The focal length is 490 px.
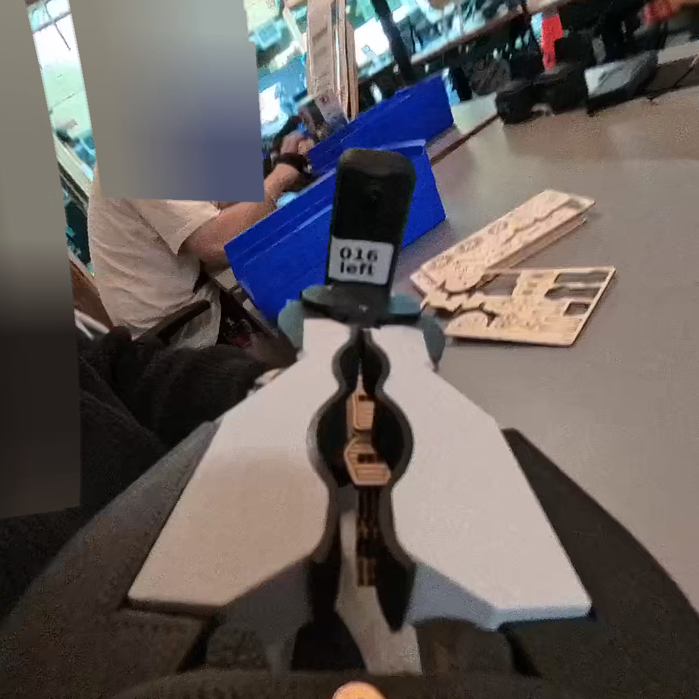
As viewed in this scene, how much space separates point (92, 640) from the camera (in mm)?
59

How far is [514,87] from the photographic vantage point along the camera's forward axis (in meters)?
0.857

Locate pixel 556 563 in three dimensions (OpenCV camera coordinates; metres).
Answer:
(0.029, 0.031, 0.067)

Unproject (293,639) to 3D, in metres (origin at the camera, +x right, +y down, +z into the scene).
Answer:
(-0.030, 0.157, 0.256)

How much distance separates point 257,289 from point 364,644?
0.447 metres

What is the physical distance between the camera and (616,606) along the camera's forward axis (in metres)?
0.061

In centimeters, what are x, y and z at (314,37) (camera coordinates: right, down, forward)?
(-9.7, -86.7, 144.2)

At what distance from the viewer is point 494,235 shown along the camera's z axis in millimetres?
532

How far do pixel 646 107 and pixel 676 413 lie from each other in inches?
21.33

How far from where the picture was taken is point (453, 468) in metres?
0.084

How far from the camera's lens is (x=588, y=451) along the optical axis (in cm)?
27.1

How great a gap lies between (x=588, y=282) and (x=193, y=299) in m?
1.024

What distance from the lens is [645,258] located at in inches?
15.19

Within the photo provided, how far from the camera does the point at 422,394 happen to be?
0.339 ft

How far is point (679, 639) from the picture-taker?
58 mm
